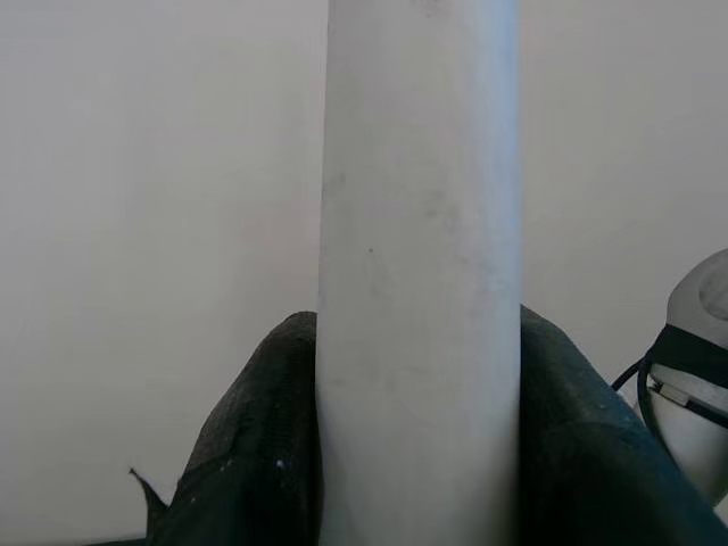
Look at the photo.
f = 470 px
the spot at pixel (555, 388) depth from viewpoint: 0.06 meters
the spot at pixel (447, 281) depth value: 0.06 meters
camera-to-spot at pixel (404, 399) distance: 0.06 meters
the spot at pixel (357, 464) camera distance: 0.06 meters
3D dist the spot at pixel (330, 454) to the spot at pixel (447, 281): 0.03 meters
